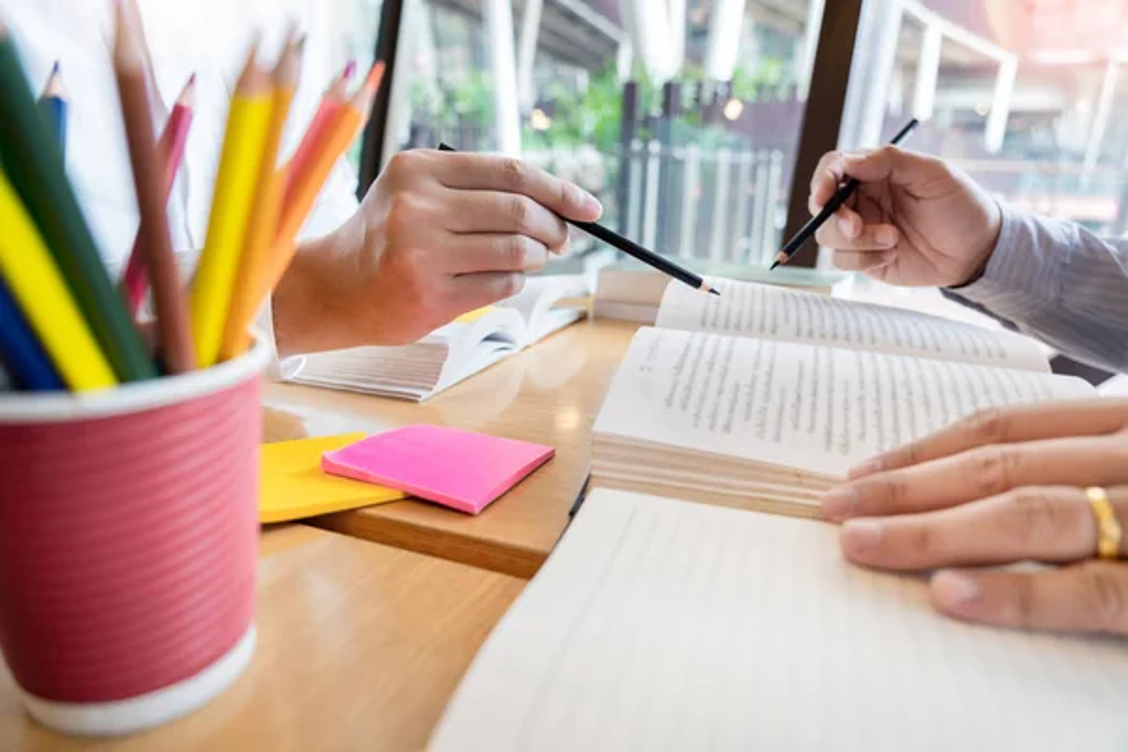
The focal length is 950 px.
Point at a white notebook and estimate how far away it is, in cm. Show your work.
Pixel: (450, 346)
Edge pixels: (292, 380), (585, 305)
Size in pixels = sqrt((585 - 292)^2 + (380 - 305)^2) = 302 px
True size ≈ 18.3 cm
Depth = focal length * true size / size in pixels = 950 * 18.3 / 302 = 57.6 cm
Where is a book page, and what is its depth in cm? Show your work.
Pixel: (798, 397)
Edge pixels: (610, 397), (1091, 393)
Size in pixels = sqrt((1091 - 610)^2 + (397 - 393)^2) = 481 px
True size ≈ 22.1 cm
Depth = focal length * true size / size in pixels = 950 * 22.1 / 481 = 43.6 cm
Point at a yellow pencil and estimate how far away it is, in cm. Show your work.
Pixel: (262, 211)
Edge pixels: (228, 358), (296, 42)
Size in pixels = sqrt((296 - 228)^2 + (358 - 42)^2) = 323 px
True size ≈ 8.4 cm
Depth = focal length * true size / size in pixels = 950 * 8.4 / 323 = 24.7 cm
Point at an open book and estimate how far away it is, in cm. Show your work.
Pixel: (796, 393)
Edge pixels: (596, 420), (1089, 386)
Size in pixels = sqrt((1089 - 596)^2 + (420 - 386)^2) = 494 px
True size ≈ 23.1 cm
Depth = focal length * true size / size in pixels = 950 * 23.1 / 494 = 44.4 cm
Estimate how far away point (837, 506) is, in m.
0.356
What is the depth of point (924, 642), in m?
0.291
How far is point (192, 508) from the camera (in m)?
0.259
